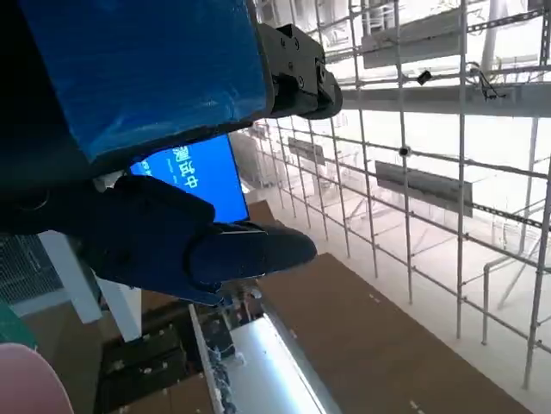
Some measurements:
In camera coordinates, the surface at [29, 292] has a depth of 1189 mm.
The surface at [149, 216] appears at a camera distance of 85 mm.
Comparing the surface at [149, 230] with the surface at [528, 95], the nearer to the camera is the surface at [149, 230].
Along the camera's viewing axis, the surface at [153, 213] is 86 mm out.
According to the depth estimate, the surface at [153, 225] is 86 mm from the camera.
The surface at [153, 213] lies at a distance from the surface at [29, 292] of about 1418 mm.
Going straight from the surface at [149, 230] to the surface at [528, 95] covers 2380 mm.
